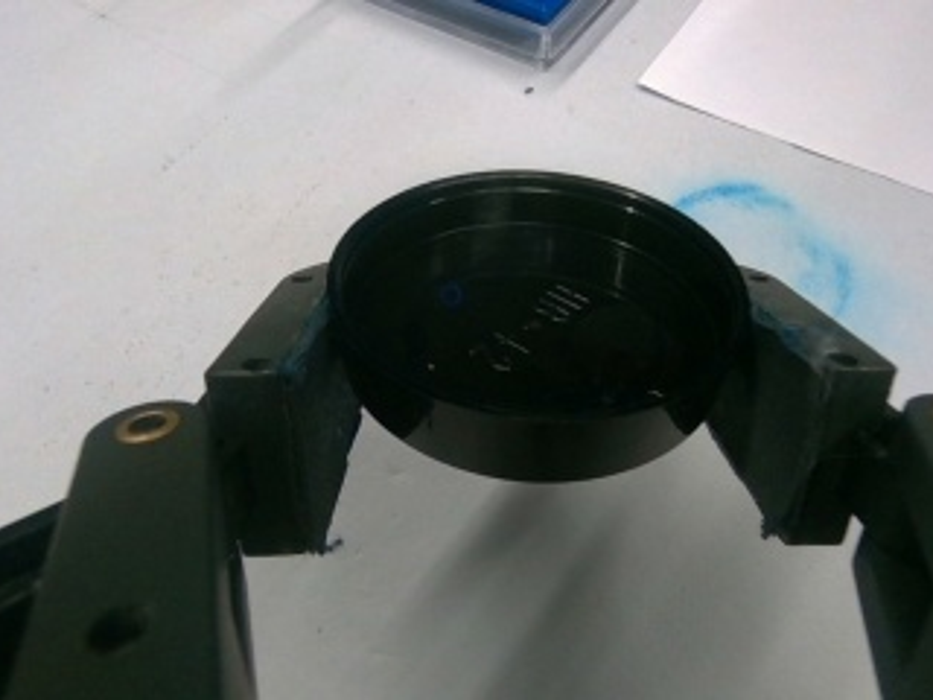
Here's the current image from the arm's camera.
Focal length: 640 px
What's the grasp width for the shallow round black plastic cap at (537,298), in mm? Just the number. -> 56
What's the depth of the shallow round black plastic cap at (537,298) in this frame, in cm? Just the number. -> 10.2
